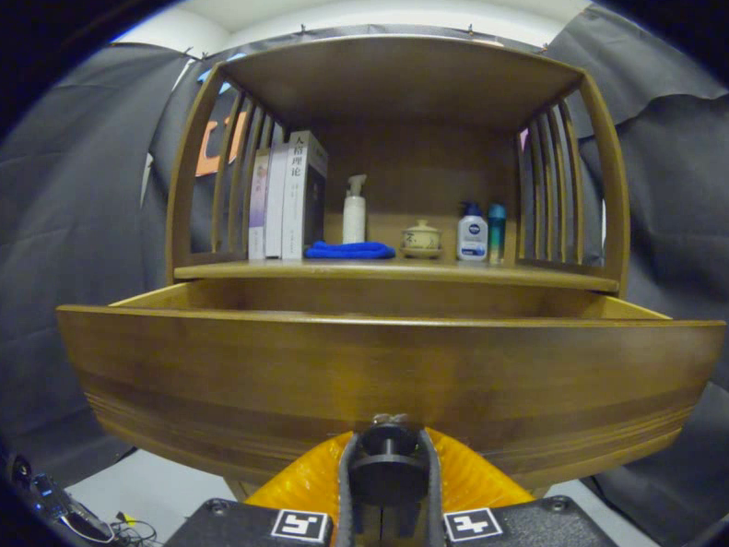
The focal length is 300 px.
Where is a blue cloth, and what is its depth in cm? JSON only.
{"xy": [367, 249], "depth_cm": 47.4}
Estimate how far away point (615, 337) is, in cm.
13.1
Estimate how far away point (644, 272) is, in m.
0.641
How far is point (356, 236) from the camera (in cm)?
55.6
